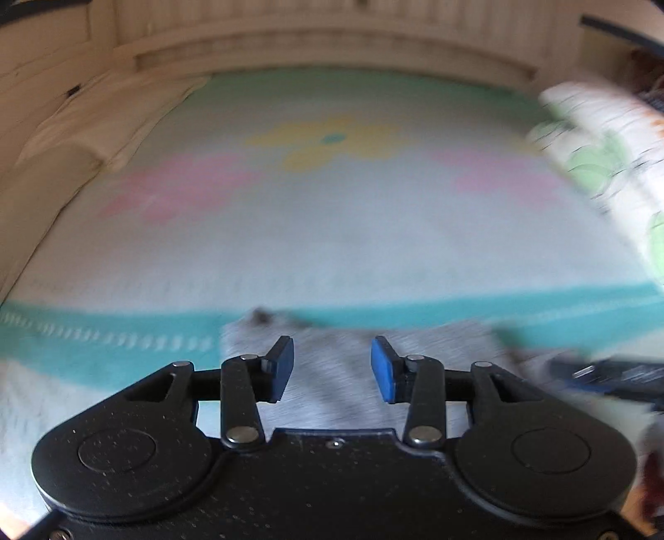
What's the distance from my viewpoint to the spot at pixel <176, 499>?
The depth is 3.9 cm.
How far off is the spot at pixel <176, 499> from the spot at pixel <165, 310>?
Close to 27.5 cm.
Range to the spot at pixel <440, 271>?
32.9 cm or so.
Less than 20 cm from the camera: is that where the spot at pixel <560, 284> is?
No
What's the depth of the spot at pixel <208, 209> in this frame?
39.4 cm or so.
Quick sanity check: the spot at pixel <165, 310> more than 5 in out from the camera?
Yes
